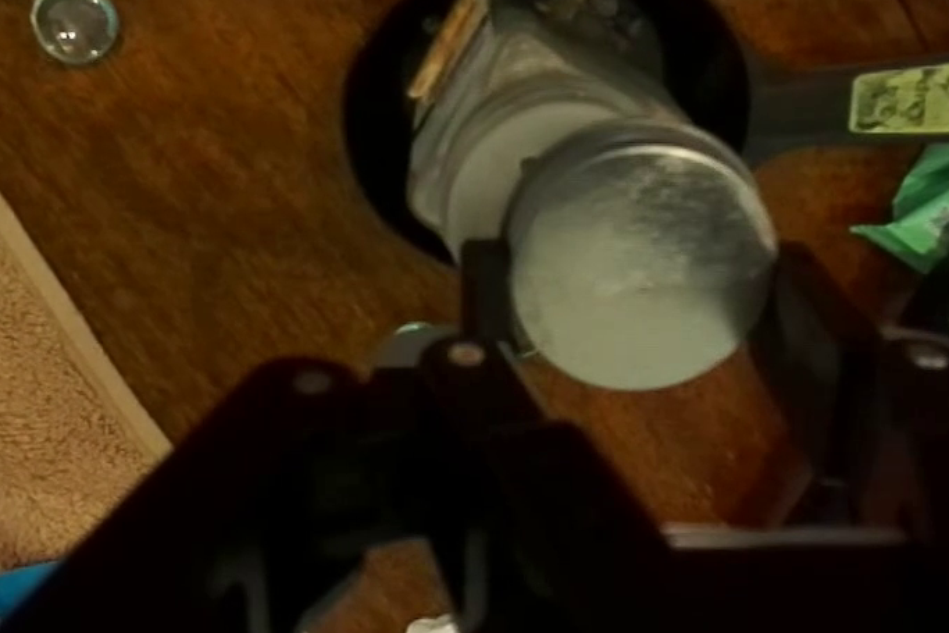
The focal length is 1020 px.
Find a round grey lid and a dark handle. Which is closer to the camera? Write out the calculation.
Round grey lid: at (637, 226), depth ≈ 15.9 cm
Dark handle: at (889, 100), depth ≈ 23.2 cm
Comparison: 15.9 < 23.2
Answer: round grey lid
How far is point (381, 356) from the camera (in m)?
0.283
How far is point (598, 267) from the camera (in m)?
0.162
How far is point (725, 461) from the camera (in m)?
0.313
